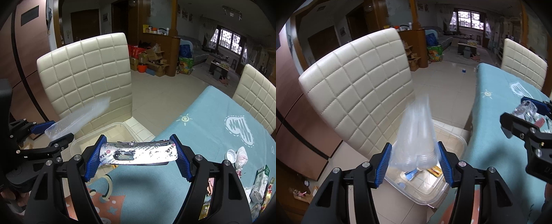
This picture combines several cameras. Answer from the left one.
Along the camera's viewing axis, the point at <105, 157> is 8.7 cm out.
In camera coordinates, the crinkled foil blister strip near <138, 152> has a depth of 9.1 cm.
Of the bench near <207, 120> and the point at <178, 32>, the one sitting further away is the point at <178, 32>.
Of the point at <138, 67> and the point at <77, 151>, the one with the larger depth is the point at <138, 67>.
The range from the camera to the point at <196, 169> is 6.0 cm.
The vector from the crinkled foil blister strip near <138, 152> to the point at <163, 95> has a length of 160.2 cm.
